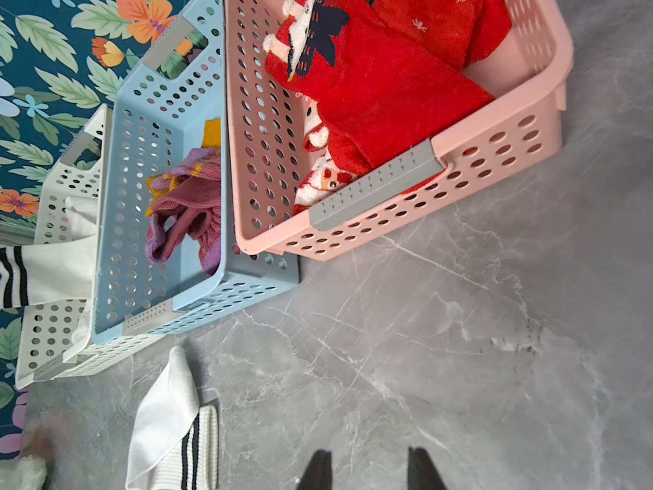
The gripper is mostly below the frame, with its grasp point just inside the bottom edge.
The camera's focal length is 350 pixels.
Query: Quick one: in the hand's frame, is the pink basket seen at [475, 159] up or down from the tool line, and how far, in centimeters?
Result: Shift 5.2 centimeters up.
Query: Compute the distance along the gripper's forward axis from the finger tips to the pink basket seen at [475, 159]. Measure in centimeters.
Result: About 14.0 centimeters along the axis.
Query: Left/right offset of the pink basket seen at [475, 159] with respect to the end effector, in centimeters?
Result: I'd say 6.4 centimeters to the right.
